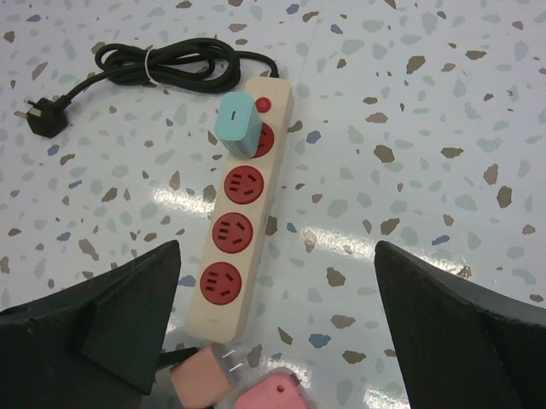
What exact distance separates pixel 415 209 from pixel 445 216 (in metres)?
0.027

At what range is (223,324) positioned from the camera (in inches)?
11.18

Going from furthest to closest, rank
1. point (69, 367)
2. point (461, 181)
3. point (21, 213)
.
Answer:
1. point (21, 213)
2. point (461, 181)
3. point (69, 367)

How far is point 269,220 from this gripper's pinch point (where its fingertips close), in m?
0.178

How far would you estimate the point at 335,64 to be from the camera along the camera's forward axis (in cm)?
35.2

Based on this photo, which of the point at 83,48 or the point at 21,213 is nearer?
the point at 21,213

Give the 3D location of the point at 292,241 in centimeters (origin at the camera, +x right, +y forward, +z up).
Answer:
(1.2, 32.0, -3.0)

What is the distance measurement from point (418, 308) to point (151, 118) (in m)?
0.351

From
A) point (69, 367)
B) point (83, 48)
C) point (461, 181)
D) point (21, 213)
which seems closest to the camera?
point (69, 367)

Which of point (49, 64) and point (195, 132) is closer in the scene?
point (195, 132)

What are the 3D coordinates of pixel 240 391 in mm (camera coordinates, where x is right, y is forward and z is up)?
(-35, 297, -163)

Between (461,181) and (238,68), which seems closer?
(461,181)

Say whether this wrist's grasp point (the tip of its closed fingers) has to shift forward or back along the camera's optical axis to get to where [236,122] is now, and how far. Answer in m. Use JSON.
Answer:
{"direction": "forward", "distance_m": 0.122}

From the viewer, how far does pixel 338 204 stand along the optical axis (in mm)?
321

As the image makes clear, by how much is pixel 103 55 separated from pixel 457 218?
16.19 inches

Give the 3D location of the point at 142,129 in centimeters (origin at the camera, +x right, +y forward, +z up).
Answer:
(-15.1, 36.8, 8.8)

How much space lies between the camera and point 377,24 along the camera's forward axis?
13.99 inches

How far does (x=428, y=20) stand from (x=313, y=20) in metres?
0.121

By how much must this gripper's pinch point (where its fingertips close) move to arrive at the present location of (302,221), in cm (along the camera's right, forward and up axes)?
(2.3, 17.3, 0.7)

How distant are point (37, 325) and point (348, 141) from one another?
30.6cm

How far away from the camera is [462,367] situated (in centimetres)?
7.6

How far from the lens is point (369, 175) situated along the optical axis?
323 millimetres

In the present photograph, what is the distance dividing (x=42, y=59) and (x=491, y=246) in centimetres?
54.1

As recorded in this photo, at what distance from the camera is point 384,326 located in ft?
0.960

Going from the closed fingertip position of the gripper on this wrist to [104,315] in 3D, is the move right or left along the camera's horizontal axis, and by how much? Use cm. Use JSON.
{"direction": "left", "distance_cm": 4.5}

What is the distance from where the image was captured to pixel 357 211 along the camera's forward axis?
0.317 meters

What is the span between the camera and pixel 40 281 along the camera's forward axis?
1.138 feet
